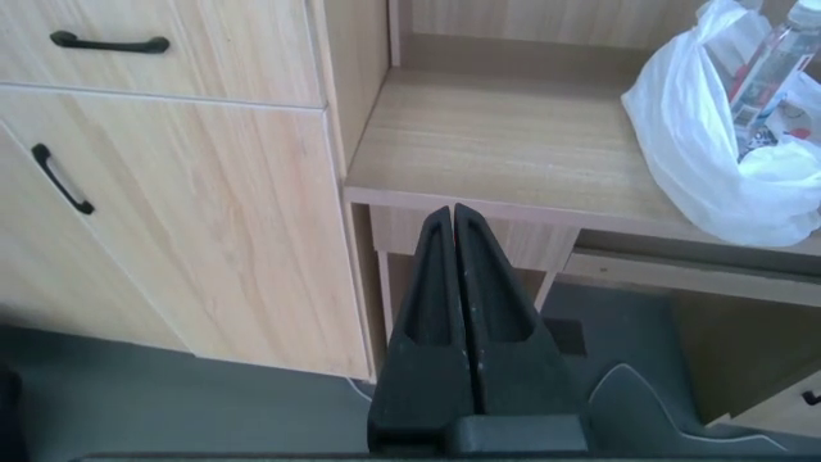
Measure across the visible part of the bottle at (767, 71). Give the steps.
Actual span ~ 5.1 cm
Opposite edges: (751, 61), (785, 84)
Apparent span = sqrt((785 - 751)**2 + (84 - 61)**2) = 41 px
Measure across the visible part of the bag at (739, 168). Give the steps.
Actual span ~ 31.5 cm
Opposite edges: (673, 40), (779, 245)
Apparent span = sqrt((779 - 673)**2 + (245 - 40)**2) = 231 px
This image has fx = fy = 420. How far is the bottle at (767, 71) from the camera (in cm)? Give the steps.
Distance from the camera = focal length * actual span / apparent span = 420 * 5.1 / 41 = 52.2 cm
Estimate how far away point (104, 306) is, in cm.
91.0
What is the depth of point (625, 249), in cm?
61.9
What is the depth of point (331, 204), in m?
0.575
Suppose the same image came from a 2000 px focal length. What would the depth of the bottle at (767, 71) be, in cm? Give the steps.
Distance from the camera = focal length * actual span / apparent span = 2000 * 5.1 / 41 = 248.8 cm
